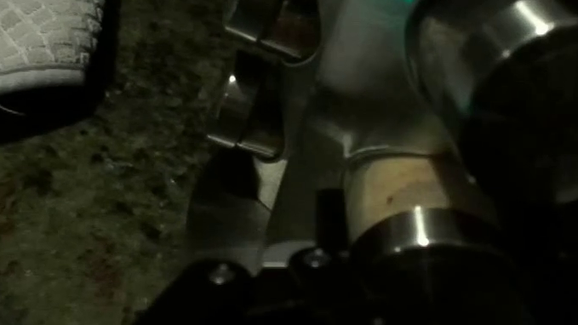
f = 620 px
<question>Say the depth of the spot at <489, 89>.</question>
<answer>approx. 0.114 m</answer>
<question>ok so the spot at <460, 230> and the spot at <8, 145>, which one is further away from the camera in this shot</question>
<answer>the spot at <8, 145></answer>
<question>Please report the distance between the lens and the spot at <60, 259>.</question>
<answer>approx. 0.288 m</answer>
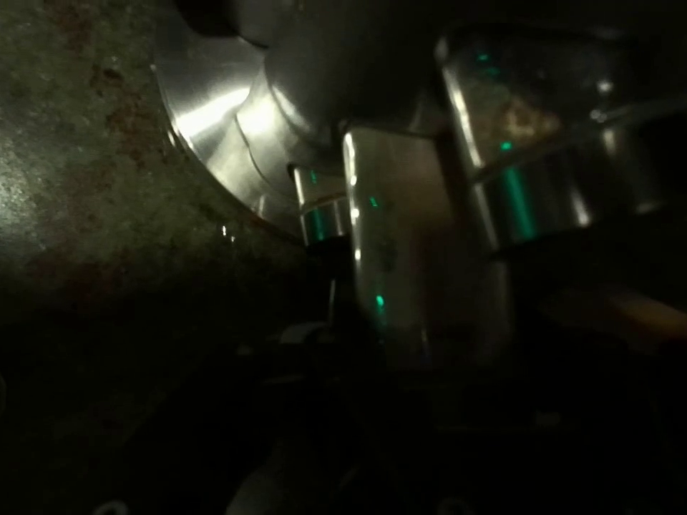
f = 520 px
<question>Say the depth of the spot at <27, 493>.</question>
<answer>approx. 0.227 m</answer>
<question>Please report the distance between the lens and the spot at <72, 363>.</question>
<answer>approx. 0.234 m</answer>
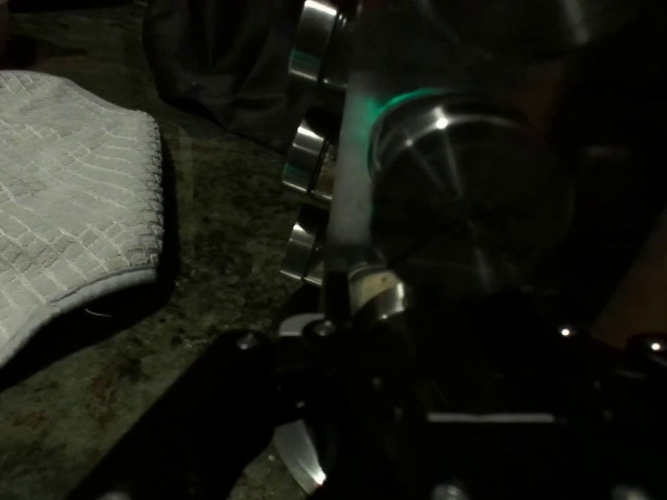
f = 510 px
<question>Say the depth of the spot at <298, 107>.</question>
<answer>approx. 0.565 m</answer>
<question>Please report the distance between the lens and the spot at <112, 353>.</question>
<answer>approx. 0.299 m</answer>
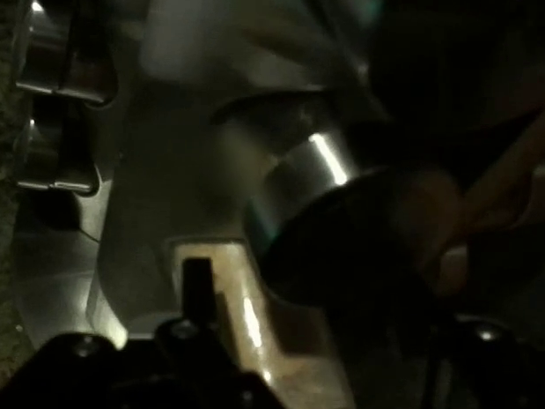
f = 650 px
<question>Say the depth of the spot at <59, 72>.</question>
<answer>approx. 0.204 m</answer>
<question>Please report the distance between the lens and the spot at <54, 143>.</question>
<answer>approx. 0.248 m</answer>
